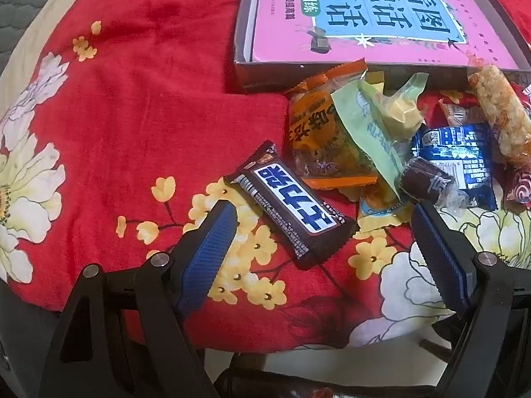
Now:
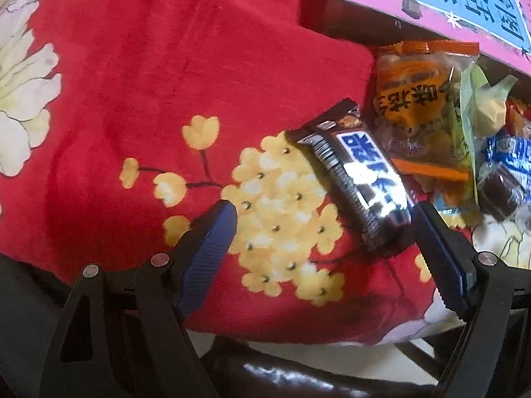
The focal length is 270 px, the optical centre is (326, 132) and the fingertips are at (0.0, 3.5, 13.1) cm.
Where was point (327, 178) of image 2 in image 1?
[257, 206]
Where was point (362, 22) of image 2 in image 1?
[267, 76]
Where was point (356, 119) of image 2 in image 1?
[269, 155]
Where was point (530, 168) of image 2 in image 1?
[465, 152]
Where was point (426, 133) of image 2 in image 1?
[331, 151]
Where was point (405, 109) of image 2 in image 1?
[306, 137]
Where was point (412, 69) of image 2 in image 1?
[308, 102]
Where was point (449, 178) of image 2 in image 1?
[361, 185]
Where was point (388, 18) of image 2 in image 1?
[289, 66]
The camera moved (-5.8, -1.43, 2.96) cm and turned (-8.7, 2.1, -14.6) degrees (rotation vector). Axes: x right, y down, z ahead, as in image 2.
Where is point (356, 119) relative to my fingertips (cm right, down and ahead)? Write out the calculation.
Match in image 1: (269, 155)
Lens distortion: small
With the camera's turn undone = (269, 155) rotated by (8.7, -2.1, 14.6) degrees = (260, 98)
Shift in x = 260 − 356 = -96 px
Pixels from centre = 260 − 326 = -66 px
Depth = (focal length × move right − pixels from centre × move ahead) ÷ shift = (270 × (-5.8) − (-66) × 2.96) ÷ (-96) = (-1566 − (-195.36)) ÷ (-96) = -1370.64 ÷ (-96) = 14.3 cm
Right of the camera = (x − centre x) × depth ÷ focal length = (356 − 326) × 14.3 ÷ 270 = 1.6 cm
Down from the camera = (y − centre y) × depth ÷ focal length = (119 − 132) × 14.3 ÷ 270 = -0.7 cm
Offset = (right, down, depth) − fingertips = (1.6, -0.7, 14.3) − (0.0, 3.5, 13.1) = (1.6, -4.2, 1.2) cm
If I closed now, would that point be between the fingertips? no
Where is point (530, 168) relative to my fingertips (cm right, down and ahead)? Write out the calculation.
Match in image 1: (465, 152)
Lens distortion: too large to triangulate
Depth by eye ≈ 15.4 cm
Right of the camera ≈ 14.9 cm
Down from the camera ≈ 2.6 cm
Offset = (right, down, depth) − fingertips = (14.9, 2.6, 15.4) − (0.0, 3.5, 13.1) = (14.9, -0.9, 2.3) cm
If I closed now, would that point be between the fingertips? no
